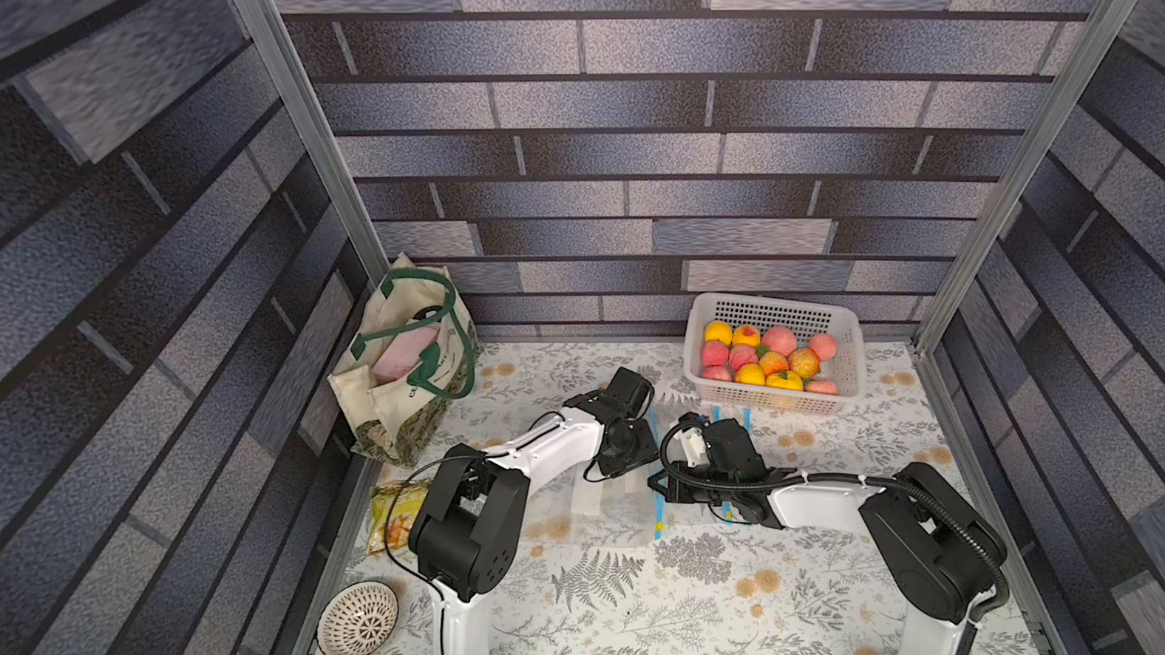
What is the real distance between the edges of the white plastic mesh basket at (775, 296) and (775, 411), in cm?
27.2
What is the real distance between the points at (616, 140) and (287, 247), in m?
0.561
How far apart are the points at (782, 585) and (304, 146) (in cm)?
107.1
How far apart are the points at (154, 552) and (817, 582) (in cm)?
89.7
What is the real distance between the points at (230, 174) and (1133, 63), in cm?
124.4
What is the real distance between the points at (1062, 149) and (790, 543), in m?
0.784
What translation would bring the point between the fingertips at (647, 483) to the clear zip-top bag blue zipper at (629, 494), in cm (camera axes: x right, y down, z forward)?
-3.2, 2.9, 4.4
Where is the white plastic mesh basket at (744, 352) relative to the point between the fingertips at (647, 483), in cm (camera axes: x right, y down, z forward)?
20.7, -24.1, 19.5
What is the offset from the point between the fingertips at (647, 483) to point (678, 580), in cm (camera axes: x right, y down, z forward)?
5.1, 15.3, -4.6
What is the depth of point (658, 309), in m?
1.220
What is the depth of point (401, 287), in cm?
107.6
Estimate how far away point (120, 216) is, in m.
0.561
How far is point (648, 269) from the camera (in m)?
1.140
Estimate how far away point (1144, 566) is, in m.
0.721
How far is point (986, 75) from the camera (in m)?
0.844
